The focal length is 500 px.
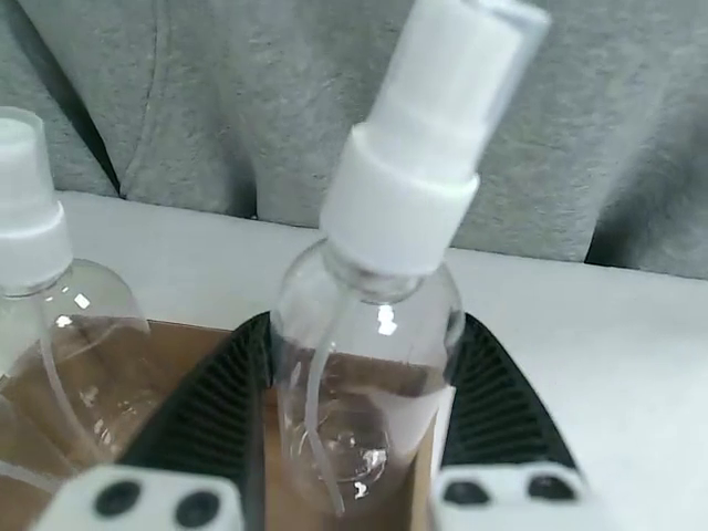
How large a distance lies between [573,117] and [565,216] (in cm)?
5.9

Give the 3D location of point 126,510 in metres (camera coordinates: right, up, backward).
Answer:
(-0.031, -0.035, -0.070)

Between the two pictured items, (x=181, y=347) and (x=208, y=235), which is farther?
(x=208, y=235)

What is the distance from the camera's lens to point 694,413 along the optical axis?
9.09 inches

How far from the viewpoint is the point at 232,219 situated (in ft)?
1.116

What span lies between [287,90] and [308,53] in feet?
0.072

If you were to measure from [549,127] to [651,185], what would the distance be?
7.5 cm

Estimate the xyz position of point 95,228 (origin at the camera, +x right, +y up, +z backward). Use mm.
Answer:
(-168, 22, -336)

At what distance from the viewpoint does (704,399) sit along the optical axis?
23.6cm

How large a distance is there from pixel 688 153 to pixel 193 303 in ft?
0.902

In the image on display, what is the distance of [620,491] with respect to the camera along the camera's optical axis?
0.673 feet

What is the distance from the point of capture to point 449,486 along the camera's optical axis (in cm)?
7.5

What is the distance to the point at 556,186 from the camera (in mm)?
263

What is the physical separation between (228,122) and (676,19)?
0.699 ft

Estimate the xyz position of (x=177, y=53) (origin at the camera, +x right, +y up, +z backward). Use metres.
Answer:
(-0.082, 0.101, -0.244)

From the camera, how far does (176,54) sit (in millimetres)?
245

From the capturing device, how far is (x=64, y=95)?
29.0 centimetres

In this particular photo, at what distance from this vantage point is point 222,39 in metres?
0.231

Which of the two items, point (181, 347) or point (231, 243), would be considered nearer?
point (181, 347)

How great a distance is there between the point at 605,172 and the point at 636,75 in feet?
0.166

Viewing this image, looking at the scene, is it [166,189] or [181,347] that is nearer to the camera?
[181,347]
